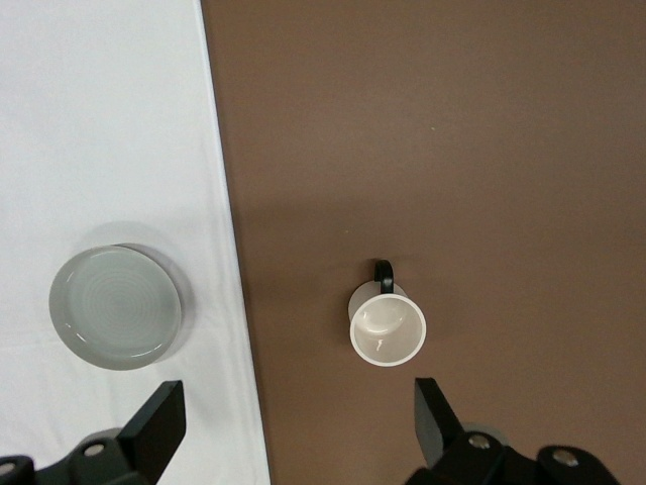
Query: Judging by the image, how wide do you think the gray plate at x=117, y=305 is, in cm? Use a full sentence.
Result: Edge to edge, the gray plate at x=117, y=305 spans 18.6 centimeters.
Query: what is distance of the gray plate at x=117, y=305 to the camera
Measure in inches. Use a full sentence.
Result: From the viewpoint of this photo, the gray plate at x=117, y=305 is 21.8 inches away.
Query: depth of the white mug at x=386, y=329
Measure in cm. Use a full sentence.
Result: The distance between the lens and the white mug at x=386, y=329 is 56.0 centimeters.
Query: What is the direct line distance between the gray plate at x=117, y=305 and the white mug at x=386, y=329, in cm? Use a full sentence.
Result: The gray plate at x=117, y=305 and the white mug at x=386, y=329 sit about 38.5 centimeters from each other.
